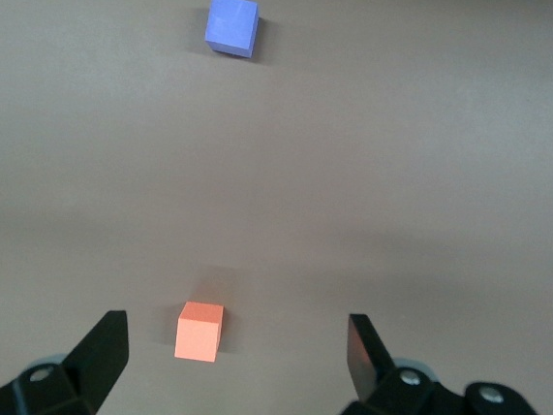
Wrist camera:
### If you pan a magnifier downward starting at the photo's top edge, which of the purple block near (232,23) or the orange block near (198,331) does it pass over first? Answer in JSON.
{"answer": "the purple block"}

### After rotating the image 180 degrees, would the orange block near (198,331) be shown lower than the purple block near (232,23)? Answer in JSON.
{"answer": "no"}

